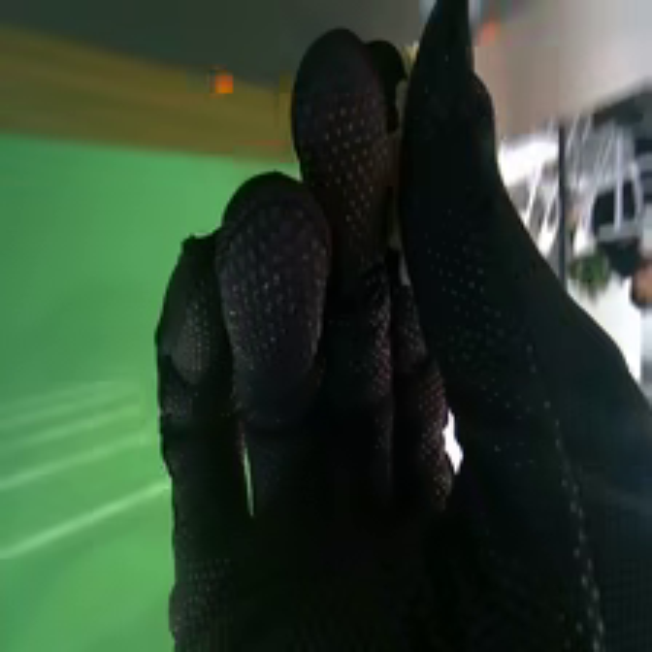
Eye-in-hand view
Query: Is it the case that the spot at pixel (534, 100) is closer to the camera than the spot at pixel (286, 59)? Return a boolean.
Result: false
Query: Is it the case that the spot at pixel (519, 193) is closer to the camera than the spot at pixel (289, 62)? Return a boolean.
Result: false
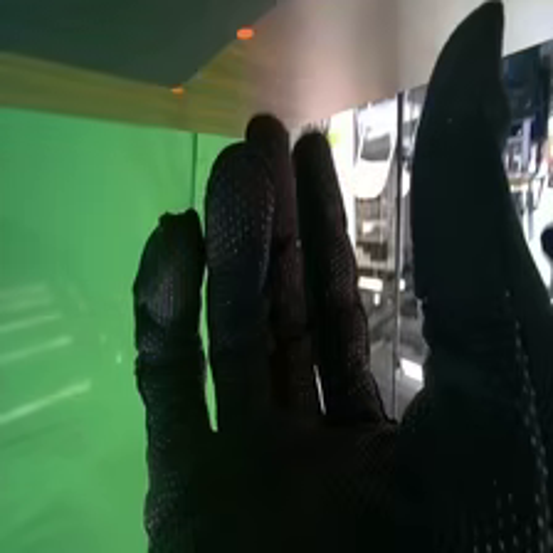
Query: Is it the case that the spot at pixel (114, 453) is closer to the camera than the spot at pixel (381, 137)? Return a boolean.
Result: true
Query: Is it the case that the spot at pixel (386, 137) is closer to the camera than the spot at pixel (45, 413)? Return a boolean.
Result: false
